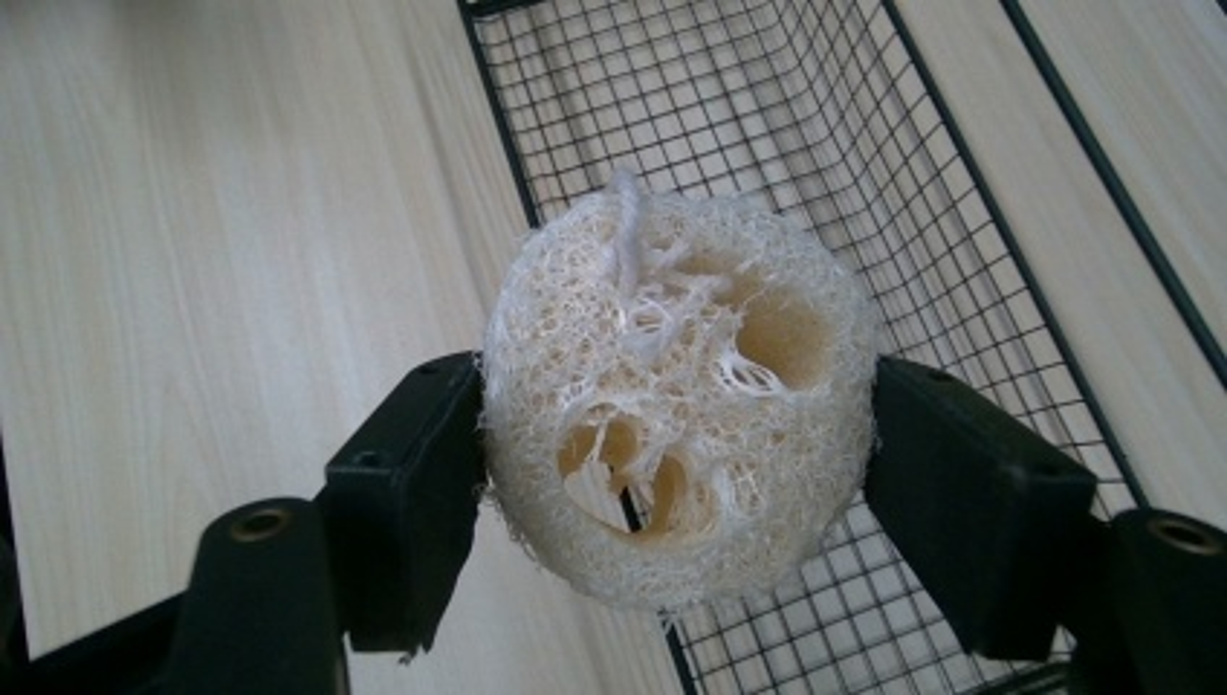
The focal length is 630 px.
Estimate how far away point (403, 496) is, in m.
0.07
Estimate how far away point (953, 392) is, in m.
0.08
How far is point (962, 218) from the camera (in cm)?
28.6
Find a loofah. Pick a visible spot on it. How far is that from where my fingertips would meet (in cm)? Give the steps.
Where the fingertips would meet: at (662, 383), depth ≈ 11.2 cm
Loofah: at (678, 357), depth ≈ 8.6 cm
Forward = object depth - fingertip depth = 8.6 - 11.2 = -2.6 cm
Right of the fingertips ≈ 0.0 cm
Down from the fingertips ≈ -0.5 cm
Distance = √(forward² + right² + down²) = √((-2.6)² + 0.0² + (-0.5)²) = 2.6 cm
